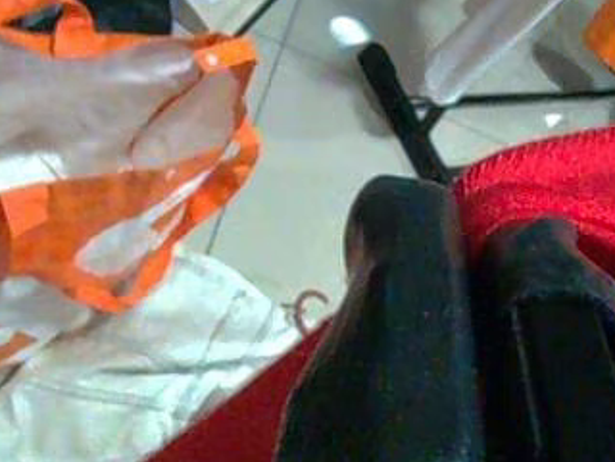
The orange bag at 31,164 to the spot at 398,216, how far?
86.7 cm

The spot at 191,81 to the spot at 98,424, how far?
34.2 cm

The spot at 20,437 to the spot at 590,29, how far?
107.9 cm

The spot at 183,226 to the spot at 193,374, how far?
17.7 cm

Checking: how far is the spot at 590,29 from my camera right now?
130.8 cm

